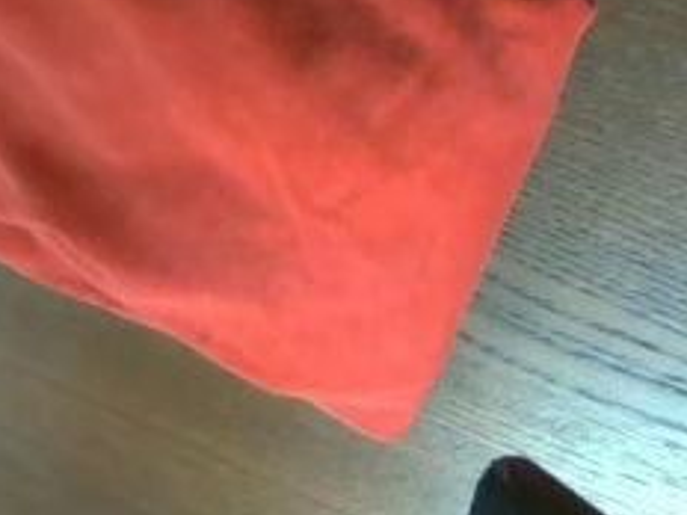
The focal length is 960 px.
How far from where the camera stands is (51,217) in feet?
0.755

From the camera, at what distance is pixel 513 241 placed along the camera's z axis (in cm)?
26.3

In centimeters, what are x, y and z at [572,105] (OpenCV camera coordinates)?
(5.6, -3.8, 24.5)

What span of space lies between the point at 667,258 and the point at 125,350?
0.157m

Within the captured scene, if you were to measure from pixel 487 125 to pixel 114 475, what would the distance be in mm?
182

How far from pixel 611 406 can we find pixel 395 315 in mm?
78

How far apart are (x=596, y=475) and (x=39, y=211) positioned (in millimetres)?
172

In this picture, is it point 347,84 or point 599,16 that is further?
point 599,16

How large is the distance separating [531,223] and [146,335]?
11.9 cm

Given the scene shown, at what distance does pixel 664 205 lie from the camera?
25.3cm

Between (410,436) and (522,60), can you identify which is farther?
(410,436)

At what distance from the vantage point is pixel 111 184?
0.226m

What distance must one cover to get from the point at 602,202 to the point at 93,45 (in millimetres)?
134

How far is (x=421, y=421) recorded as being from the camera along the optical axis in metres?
0.291

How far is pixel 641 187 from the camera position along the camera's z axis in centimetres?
25.2

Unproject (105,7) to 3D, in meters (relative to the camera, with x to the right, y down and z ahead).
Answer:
(-0.052, -0.054, 0.199)

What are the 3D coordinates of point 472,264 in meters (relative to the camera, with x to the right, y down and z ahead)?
(0.030, 0.001, 0.236)

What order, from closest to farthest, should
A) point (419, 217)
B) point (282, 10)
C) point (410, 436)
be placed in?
point (282, 10), point (419, 217), point (410, 436)

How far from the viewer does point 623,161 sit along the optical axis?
9.82 inches

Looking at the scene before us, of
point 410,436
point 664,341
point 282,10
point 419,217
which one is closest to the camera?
point 282,10

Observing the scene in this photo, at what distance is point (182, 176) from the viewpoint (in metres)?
0.222

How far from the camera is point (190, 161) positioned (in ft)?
0.717

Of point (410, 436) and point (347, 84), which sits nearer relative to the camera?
point (347, 84)
